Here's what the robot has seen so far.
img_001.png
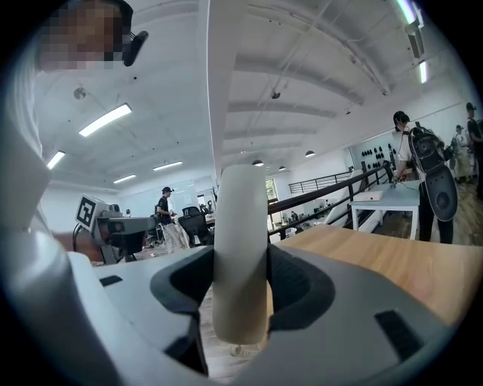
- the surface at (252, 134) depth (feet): 15.4
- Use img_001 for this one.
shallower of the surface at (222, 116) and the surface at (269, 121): surface at (222, 116)
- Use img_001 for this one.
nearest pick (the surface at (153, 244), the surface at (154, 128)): surface at (154, 128)
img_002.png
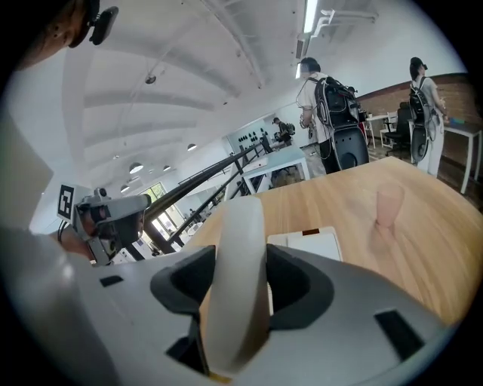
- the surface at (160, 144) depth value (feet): 16.8
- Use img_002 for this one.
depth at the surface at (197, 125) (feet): 19.2
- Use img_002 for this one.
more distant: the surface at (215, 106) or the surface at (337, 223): surface at (215, 106)
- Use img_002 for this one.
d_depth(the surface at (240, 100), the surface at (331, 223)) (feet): 14.6
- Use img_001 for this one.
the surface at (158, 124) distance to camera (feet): 8.8
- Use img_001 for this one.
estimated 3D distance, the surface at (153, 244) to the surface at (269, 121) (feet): 21.6
